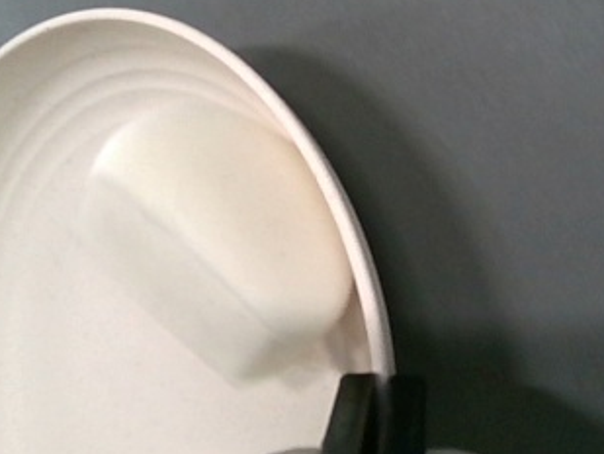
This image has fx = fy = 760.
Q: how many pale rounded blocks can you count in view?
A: There is one pale rounded block.
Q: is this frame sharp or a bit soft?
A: A bit soft and blurry.
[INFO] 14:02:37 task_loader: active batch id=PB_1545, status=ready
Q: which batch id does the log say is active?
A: The active batch id is PB_1545.
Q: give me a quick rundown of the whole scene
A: An off-white dish with a raised rim sits on a dark grey surface and runs off the left side of the frame. A smooth whitish block with rounded edges rests in it against the rim. Dark gripper fingertips show at the bottom, by the rim, and a shadow falls to the right.
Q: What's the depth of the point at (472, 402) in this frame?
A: Roughly 0.182 m from the viewpoint.
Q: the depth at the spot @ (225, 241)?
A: That's 0.168 m.
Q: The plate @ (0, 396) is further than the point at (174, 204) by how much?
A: Around 0.102 m, I think.
